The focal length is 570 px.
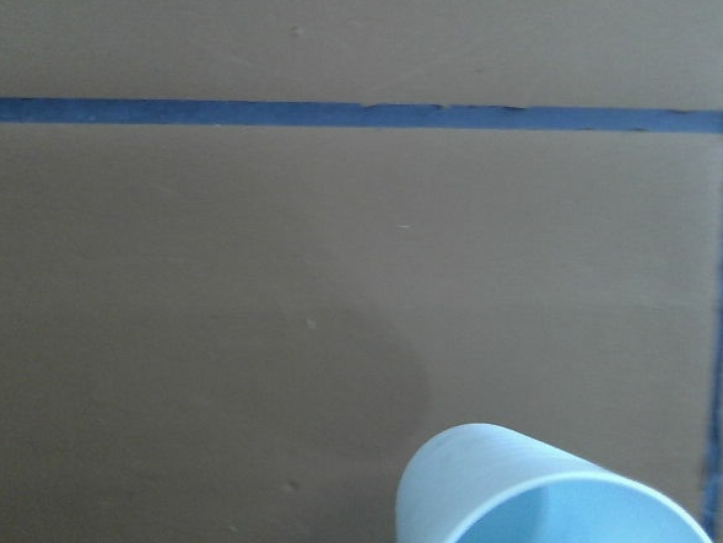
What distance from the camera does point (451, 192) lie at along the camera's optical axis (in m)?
0.245

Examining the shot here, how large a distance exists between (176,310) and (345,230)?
78 mm

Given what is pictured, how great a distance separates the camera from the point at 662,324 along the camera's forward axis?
257mm

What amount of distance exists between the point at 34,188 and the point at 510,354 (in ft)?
0.690

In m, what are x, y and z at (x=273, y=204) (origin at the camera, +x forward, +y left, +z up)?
(0.239, 0.037, 0.028)

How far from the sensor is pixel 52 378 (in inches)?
9.31

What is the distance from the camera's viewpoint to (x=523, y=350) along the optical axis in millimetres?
252

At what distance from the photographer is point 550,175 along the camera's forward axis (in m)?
0.248

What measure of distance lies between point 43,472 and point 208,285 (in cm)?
10.4

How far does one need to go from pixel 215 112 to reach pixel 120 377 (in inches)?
4.60

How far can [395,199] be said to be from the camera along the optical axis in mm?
243

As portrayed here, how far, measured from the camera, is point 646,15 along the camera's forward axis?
24.6 cm

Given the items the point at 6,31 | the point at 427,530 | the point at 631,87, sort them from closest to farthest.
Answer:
the point at 427,530 → the point at 6,31 → the point at 631,87

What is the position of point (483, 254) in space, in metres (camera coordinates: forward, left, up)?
(0.248, -0.053, 0.007)

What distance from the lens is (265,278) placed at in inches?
9.49

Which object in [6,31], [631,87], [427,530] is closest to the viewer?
[427,530]

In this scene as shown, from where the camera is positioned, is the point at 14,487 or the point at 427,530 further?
the point at 14,487

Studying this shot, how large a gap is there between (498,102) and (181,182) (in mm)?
138

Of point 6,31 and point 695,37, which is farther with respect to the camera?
point 695,37

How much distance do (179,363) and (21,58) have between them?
13.7 centimetres

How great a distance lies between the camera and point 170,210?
9.29 inches

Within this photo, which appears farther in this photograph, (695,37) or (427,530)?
(695,37)

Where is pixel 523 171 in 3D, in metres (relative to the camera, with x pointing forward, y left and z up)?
(0.247, -0.070, 0.043)
